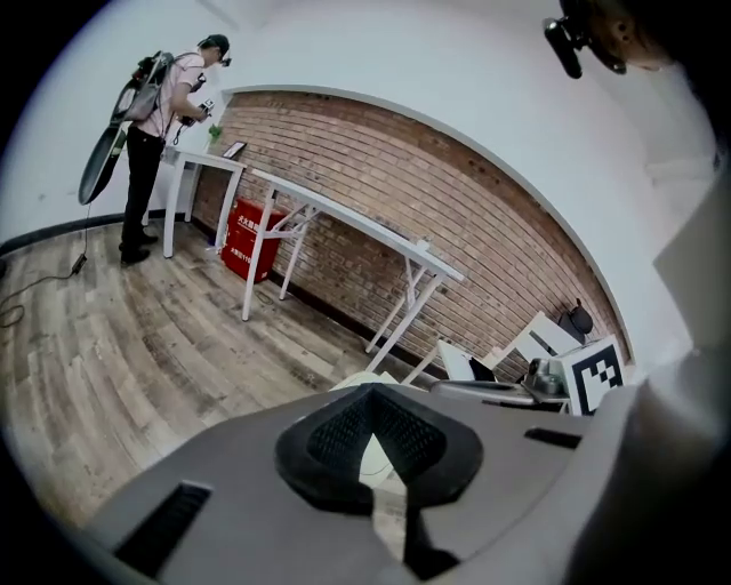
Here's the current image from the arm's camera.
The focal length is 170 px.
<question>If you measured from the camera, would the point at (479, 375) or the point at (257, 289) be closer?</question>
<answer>The point at (479, 375).</answer>
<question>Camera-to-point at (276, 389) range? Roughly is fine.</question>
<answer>About 64 cm.</answer>
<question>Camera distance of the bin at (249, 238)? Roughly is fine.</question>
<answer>About 100 cm.</answer>
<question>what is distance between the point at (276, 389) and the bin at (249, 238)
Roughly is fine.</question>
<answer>About 96 cm.</answer>
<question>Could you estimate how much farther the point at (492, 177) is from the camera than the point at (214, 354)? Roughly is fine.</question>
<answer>About 18 cm.</answer>
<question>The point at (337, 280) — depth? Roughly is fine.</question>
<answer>About 119 cm.</answer>
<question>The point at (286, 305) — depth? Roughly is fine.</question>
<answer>About 114 cm.</answer>
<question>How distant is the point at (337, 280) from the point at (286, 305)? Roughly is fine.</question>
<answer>About 41 cm.</answer>
